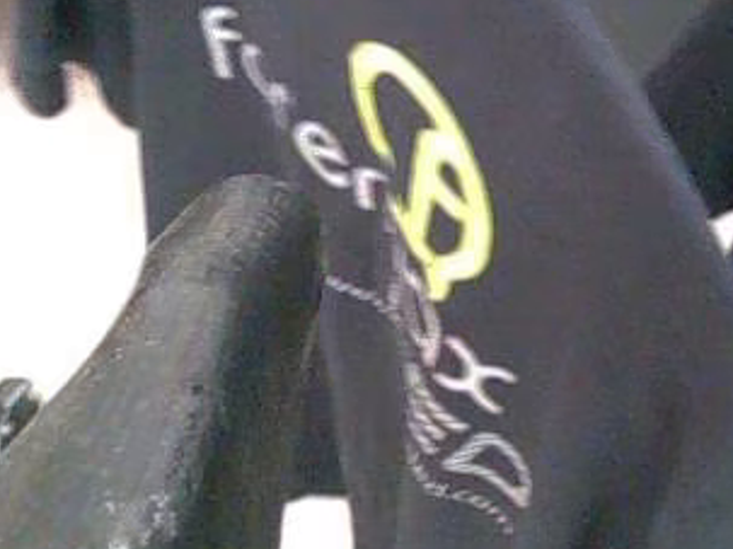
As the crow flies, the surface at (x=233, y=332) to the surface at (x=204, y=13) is 33 cm.
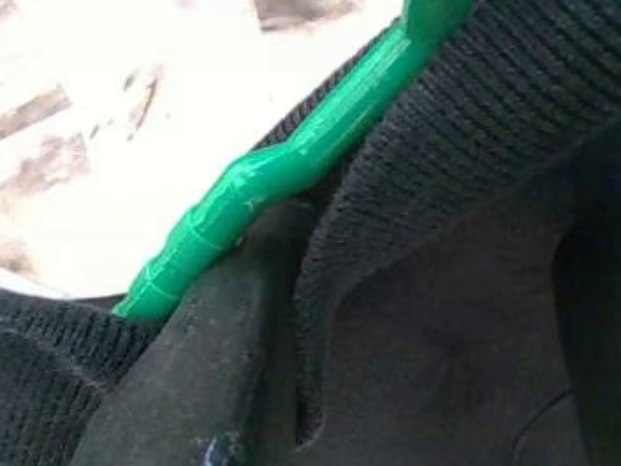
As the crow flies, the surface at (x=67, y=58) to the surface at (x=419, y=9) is 126 cm.
